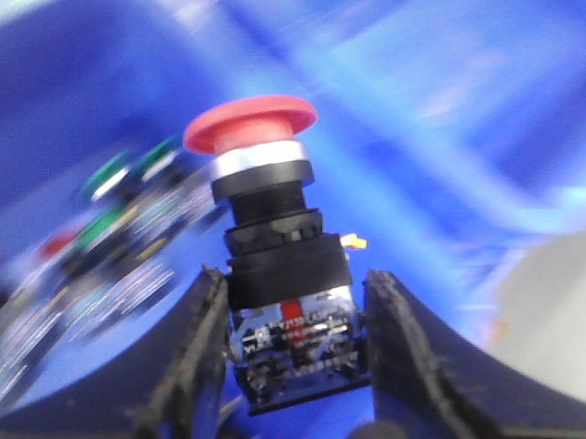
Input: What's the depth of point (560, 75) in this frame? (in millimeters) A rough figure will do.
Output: 520 millimetres.
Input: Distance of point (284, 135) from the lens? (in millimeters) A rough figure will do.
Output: 122 millimetres.
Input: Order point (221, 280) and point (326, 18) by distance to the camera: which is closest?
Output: Point (221, 280).
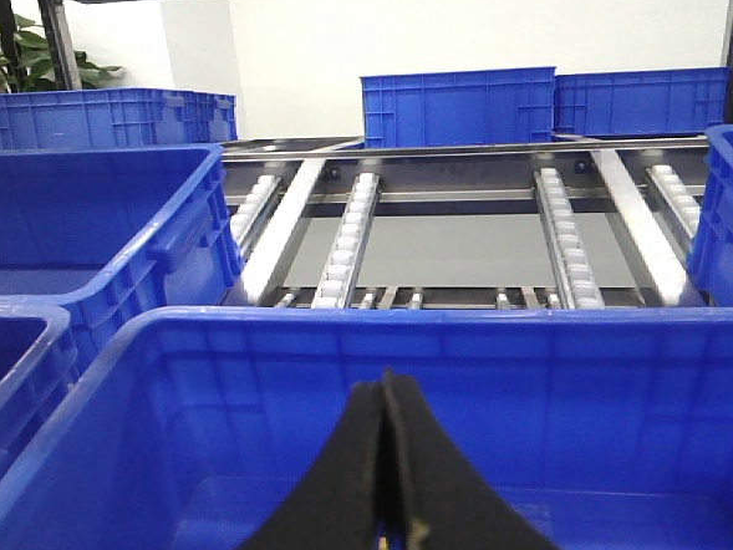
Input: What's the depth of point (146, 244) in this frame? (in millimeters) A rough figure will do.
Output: 530 millimetres.
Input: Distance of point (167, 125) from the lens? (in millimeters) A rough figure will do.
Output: 1583 millimetres.
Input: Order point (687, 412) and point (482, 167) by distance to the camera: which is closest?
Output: Point (687, 412).
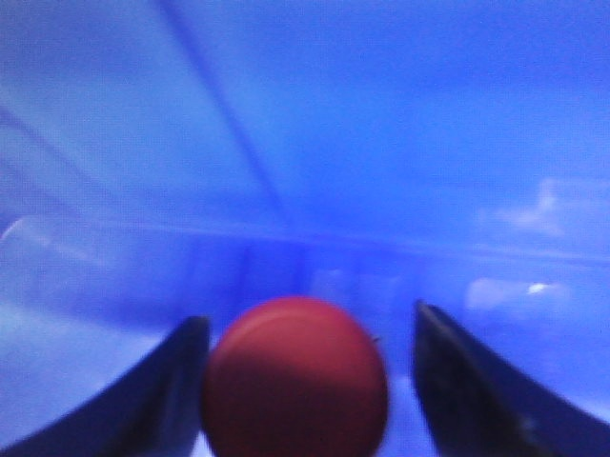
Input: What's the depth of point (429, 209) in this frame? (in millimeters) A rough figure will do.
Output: 143 millimetres.
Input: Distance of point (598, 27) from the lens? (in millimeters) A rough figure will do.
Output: 73 millimetres.
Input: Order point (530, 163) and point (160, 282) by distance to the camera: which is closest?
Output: Point (530, 163).
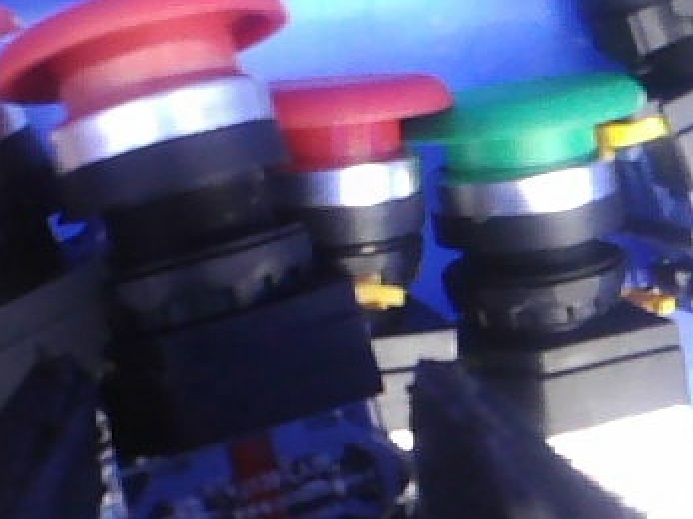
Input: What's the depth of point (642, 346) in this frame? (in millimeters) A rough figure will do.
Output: 161 millimetres.
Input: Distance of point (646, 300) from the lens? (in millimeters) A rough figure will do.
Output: 179 millimetres.
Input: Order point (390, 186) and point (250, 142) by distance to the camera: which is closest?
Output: Point (250, 142).
